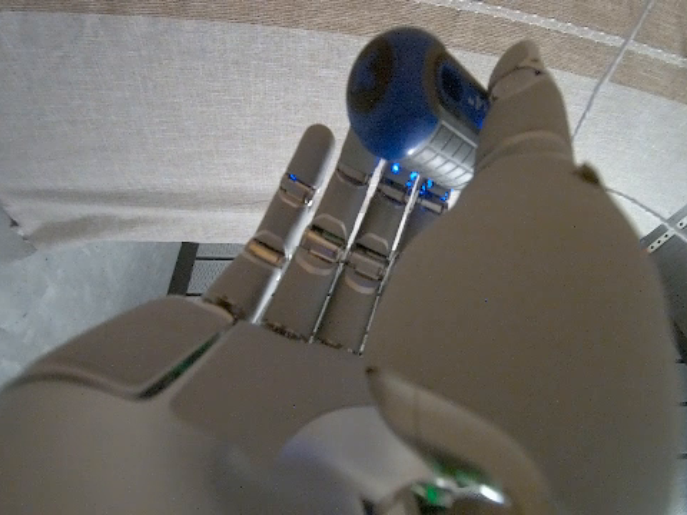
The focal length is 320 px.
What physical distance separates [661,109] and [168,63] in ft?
2.831

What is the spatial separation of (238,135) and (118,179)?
0.251m

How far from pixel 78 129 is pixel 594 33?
0.832m

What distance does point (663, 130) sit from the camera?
0.607 metres

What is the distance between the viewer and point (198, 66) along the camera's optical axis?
19.10 inches

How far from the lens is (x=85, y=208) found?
661mm

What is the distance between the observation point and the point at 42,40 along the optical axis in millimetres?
456

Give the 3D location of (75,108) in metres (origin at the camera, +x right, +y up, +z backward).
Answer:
(-0.414, 0.214, -0.521)

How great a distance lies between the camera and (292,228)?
120 mm

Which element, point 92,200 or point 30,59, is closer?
point 30,59

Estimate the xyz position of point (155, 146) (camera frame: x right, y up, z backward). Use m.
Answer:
(-0.324, 0.177, -0.572)

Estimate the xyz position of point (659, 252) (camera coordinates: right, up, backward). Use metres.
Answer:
(1.661, 0.024, -1.582)

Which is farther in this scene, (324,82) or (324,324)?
(324,82)

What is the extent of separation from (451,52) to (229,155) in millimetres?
405

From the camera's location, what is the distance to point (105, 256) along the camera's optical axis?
979mm

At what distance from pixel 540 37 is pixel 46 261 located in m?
1.087

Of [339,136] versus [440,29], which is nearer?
[440,29]

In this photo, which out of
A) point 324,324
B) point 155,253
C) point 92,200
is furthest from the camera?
point 155,253

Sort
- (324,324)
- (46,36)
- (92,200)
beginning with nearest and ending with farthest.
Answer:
(324,324) → (46,36) → (92,200)

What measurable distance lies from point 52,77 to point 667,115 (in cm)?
105.1

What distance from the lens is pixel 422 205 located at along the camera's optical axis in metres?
0.122

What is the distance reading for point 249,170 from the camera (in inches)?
24.37

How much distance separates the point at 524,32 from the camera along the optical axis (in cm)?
47.4
